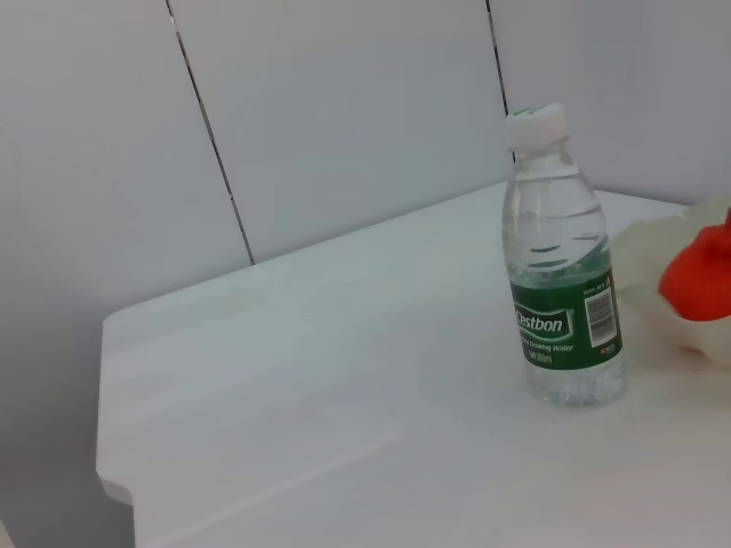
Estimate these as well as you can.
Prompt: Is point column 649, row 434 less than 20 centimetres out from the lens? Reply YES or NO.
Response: NO

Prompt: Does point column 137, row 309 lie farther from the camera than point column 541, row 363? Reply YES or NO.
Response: YES

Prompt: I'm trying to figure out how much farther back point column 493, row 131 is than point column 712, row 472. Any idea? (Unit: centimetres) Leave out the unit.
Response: 64.2

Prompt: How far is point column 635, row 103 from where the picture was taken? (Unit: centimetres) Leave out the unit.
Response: 74.0

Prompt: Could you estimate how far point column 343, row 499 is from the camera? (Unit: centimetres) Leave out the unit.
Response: 39.0

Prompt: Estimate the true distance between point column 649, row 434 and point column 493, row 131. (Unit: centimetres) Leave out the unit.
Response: 66.9

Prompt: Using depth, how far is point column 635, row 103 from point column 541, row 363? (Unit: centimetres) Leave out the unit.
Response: 44.1

